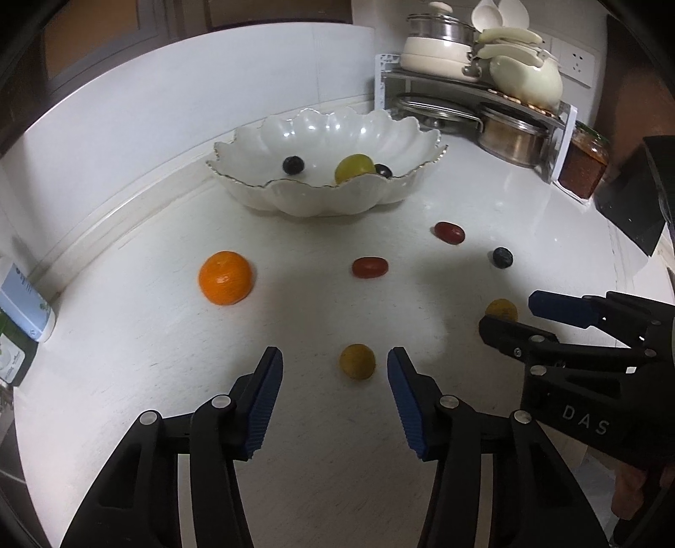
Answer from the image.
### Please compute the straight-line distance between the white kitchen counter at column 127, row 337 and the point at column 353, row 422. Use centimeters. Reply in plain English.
The distance of the white kitchen counter at column 127, row 337 from the point at column 353, row 422 is about 21.6 centimeters.

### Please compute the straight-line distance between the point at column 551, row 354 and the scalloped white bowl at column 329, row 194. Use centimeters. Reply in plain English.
The distance of the point at column 551, row 354 from the scalloped white bowl at column 329, row 194 is about 18.7 centimeters.

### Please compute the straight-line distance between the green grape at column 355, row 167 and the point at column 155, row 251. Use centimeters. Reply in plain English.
The distance of the green grape at column 355, row 167 from the point at column 155, row 251 is about 25.3 centimeters.

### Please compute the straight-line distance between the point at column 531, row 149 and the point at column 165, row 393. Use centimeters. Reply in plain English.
The distance of the point at column 531, row 149 from the point at column 165, row 393 is about 64.0 centimeters.

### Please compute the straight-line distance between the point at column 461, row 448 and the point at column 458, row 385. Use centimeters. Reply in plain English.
The distance of the point at column 461, row 448 from the point at column 458, row 385 is about 11.3 centimeters.

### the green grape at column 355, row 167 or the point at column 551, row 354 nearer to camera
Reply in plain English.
Comparing the green grape at column 355, row 167 with the point at column 551, row 354, the nearer to the camera is the point at column 551, row 354.

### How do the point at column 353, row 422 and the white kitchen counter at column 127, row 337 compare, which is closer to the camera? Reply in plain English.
Comparing the point at column 353, row 422 and the white kitchen counter at column 127, row 337, the smaller distance from the camera belongs to the point at column 353, row 422.

